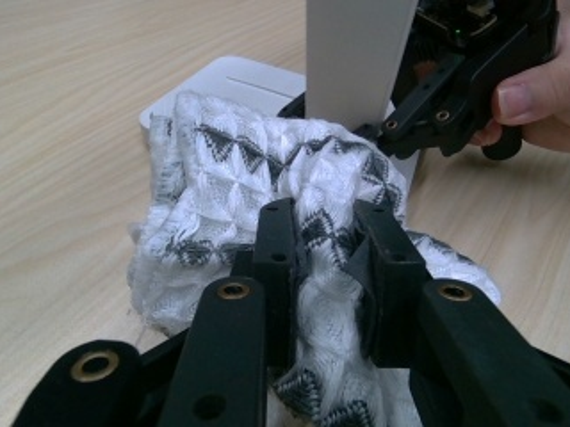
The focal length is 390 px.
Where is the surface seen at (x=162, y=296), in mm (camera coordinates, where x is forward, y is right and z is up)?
(101, -32, -22)

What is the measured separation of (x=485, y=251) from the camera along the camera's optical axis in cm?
21.2

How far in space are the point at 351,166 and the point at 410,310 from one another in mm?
40

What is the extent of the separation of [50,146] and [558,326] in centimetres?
30.2

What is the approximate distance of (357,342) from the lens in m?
0.076

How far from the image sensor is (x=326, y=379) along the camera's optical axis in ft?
0.243

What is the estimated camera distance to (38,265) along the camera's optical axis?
18.5cm

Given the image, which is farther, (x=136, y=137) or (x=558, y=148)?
(x=136, y=137)

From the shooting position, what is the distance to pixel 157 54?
13.10 inches

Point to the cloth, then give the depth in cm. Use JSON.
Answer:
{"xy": [225, 168], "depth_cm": 10.0}

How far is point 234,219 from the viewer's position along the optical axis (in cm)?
9.7

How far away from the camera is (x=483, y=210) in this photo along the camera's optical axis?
0.235 meters

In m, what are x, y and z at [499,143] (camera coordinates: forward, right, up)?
(0.232, 0.130, 0.043)

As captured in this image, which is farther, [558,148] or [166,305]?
[558,148]

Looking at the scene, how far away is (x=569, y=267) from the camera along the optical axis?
20.9cm

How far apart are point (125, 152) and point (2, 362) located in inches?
5.27

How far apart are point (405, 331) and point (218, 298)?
1.42 inches

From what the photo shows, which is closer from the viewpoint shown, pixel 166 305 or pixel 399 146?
pixel 166 305
